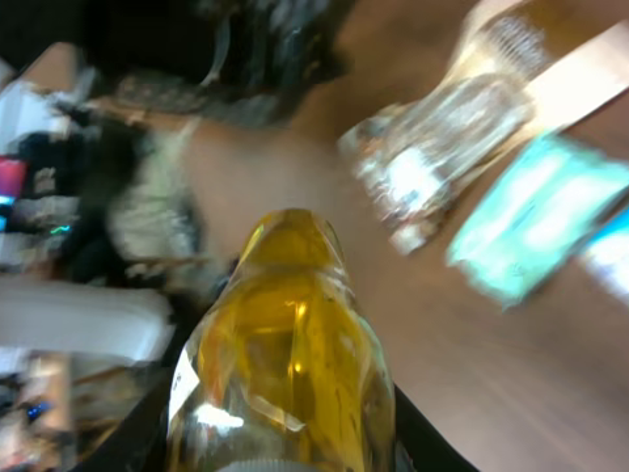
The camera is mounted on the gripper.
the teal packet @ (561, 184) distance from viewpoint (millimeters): 290
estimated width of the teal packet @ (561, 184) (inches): 2.8
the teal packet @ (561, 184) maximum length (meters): 0.135
